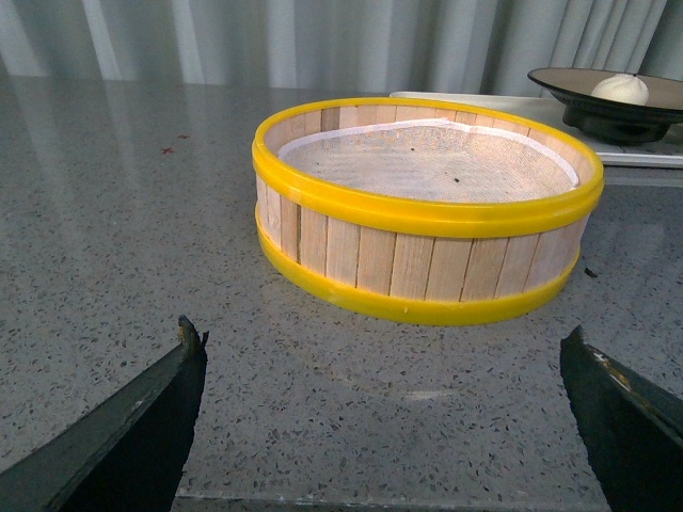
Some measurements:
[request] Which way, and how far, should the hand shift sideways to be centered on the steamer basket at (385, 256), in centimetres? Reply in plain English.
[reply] The left/right gap between the gripper fingers and the steamer basket at (385, 256) measures 1.3 centimetres right.
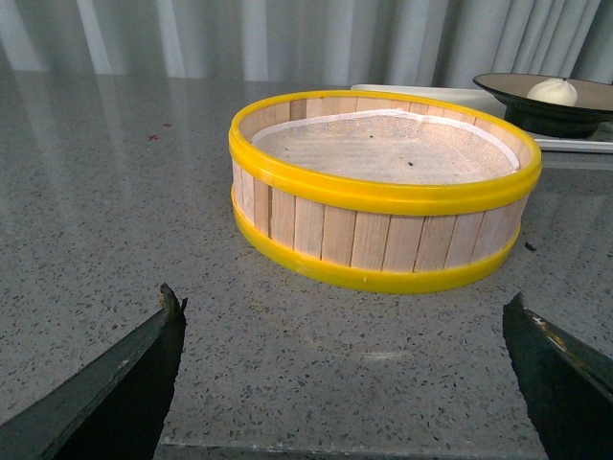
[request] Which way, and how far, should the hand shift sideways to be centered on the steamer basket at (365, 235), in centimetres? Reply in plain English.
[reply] The left/right gap between the gripper fingers and the steamer basket at (365, 235) measures 2.3 centimetres right.
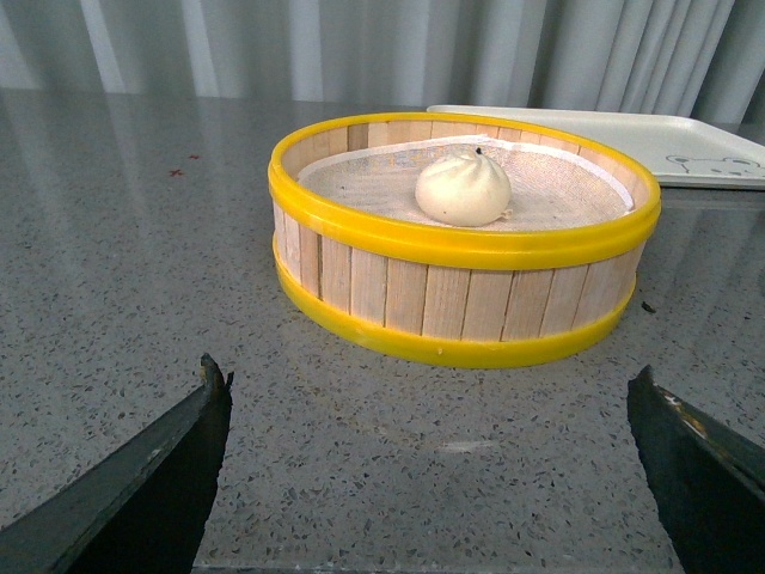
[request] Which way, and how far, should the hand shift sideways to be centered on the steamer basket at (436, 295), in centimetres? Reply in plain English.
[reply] The left/right gap between the gripper fingers and the steamer basket at (436, 295) measures 1.5 centimetres right.
